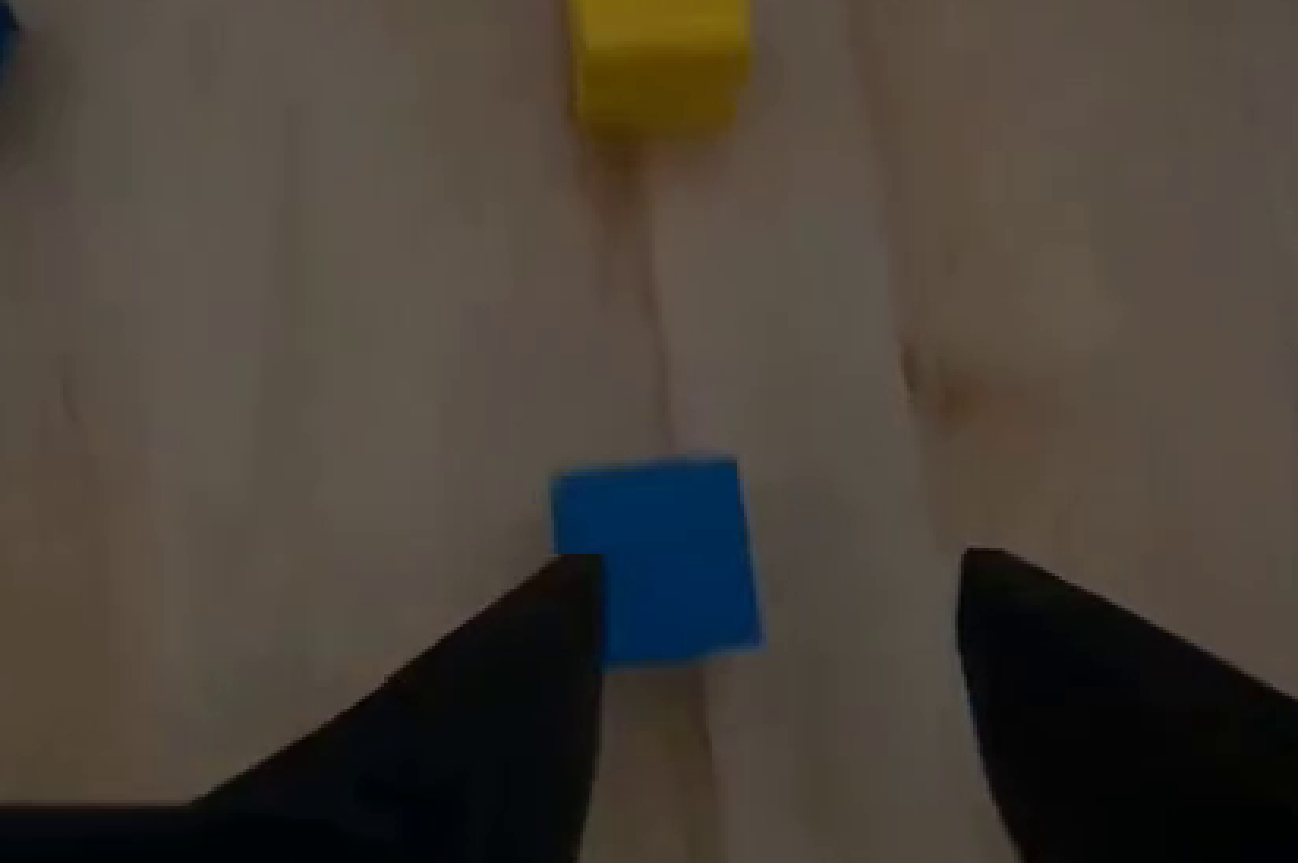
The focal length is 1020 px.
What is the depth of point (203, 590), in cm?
17.5
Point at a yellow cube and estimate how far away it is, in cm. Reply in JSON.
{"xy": [660, 7], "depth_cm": 17.4}
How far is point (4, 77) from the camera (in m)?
0.19
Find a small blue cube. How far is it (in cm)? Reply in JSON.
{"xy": [660, 559], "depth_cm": 15.6}
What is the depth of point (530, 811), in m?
0.07
